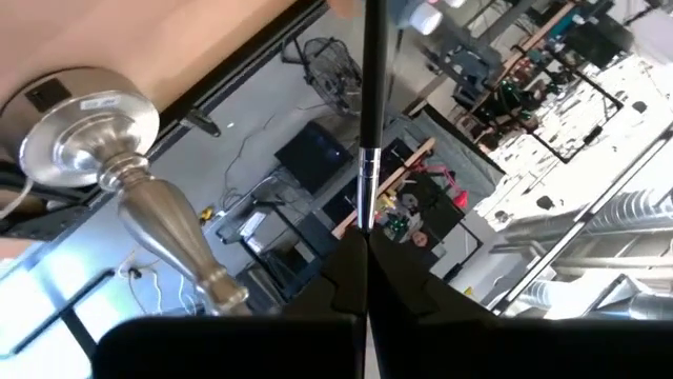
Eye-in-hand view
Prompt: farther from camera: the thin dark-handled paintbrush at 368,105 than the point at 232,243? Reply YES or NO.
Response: NO

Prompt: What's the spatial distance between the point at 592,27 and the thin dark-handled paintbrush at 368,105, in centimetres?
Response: 418.8 centimetres

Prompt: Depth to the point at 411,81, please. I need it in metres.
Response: 3.929 metres

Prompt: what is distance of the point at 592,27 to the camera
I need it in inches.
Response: 125.3 inches

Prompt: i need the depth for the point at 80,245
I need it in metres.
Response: 1.897 metres

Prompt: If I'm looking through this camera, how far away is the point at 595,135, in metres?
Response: 3.321 metres

